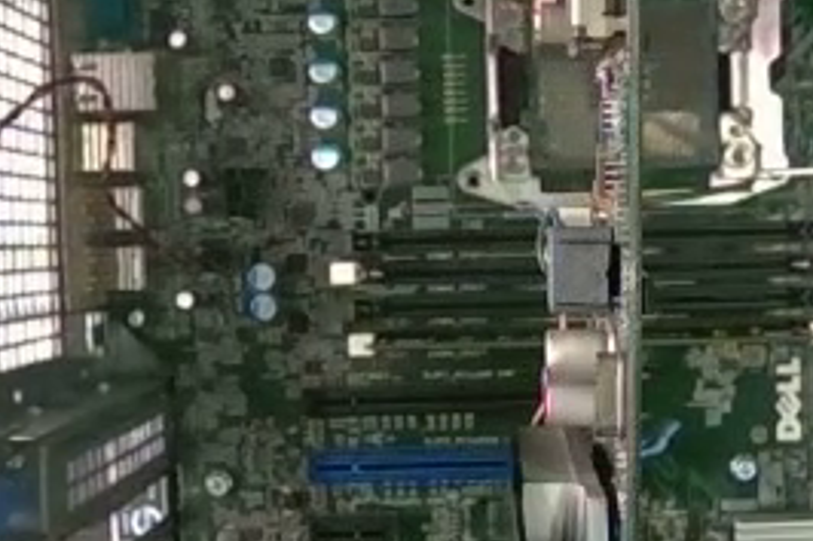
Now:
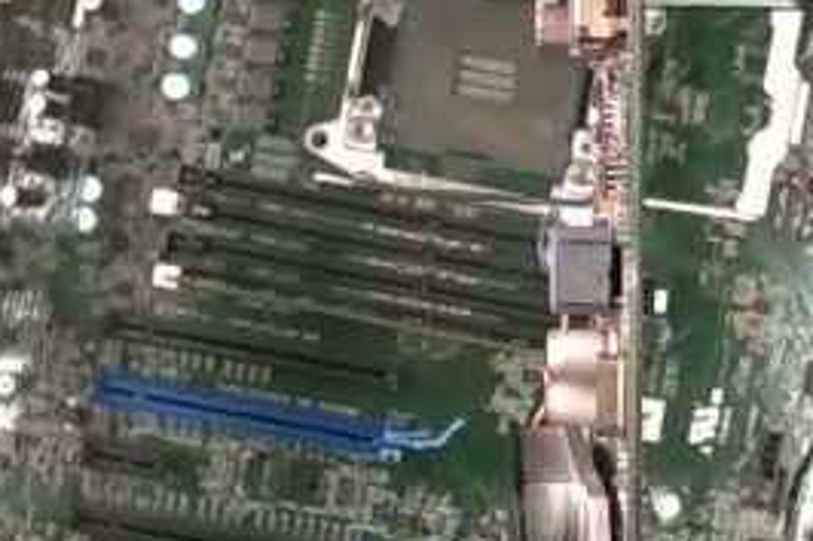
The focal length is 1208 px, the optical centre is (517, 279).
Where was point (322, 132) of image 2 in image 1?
[474, 172]
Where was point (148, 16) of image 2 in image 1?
[278, 95]
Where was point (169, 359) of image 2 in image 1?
[371, 425]
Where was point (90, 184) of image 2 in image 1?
[261, 272]
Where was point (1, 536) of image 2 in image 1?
out of view
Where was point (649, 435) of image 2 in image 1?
out of view
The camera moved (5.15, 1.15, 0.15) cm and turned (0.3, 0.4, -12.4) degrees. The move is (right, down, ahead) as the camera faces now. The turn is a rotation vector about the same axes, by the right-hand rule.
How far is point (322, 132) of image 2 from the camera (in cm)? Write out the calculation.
Same point in image 1: (474, 172)
Lens distortion: small
Without the rotation = (474, 172) rotated by (-0.3, -0.4, 12.4) degrees = (489, 171)
Parallax in x = 489 − 322 = 167 px
Pixels from centre = 489 − 517 = -28 px
Depth = (focal length × move right − pixels from centre × move ahead) / parallax = (1208 × 5.15 − (-28) × 0.15) / 167 = (6221.2 − (-4.2)) / 167 = 6225.4 / 167 = 37.3 cm
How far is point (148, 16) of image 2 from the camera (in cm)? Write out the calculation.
Same point in image 1: (278, 95)
Lens distortion: small
Without the rotation = (278, 95) rotated by (-0.3, -0.4, 12.4) degrees = (314, 53)
Parallax in x = 314 − 148 = 166 px
Pixels from centre = 314 − 517 = -203 px
Depth = (focal length × move right − pixels from centre × move ahead) / parallax = (1208 × 5.15 − (-203) × 0.15) / 166 = (6221.2 − (-30.45)) / 166 = 6251.65 / 166 = 37.7 cm
